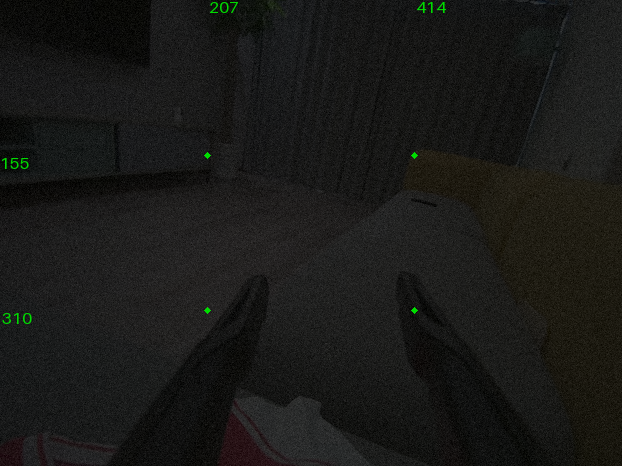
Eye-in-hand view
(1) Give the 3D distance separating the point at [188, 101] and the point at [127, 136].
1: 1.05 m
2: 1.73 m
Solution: 1
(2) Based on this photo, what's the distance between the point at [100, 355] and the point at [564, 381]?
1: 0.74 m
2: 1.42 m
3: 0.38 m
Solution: 1
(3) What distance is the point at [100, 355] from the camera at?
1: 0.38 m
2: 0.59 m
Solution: 1
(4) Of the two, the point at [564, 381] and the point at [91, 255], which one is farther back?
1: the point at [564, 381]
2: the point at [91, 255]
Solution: 2
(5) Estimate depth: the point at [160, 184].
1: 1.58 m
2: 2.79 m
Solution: 2
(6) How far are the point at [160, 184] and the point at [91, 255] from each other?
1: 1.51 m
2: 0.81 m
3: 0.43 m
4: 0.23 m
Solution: 1
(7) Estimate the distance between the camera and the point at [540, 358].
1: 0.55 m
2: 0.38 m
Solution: 1
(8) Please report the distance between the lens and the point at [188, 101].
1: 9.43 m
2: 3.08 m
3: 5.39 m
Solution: 2
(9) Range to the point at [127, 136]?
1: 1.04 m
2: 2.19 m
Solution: 2
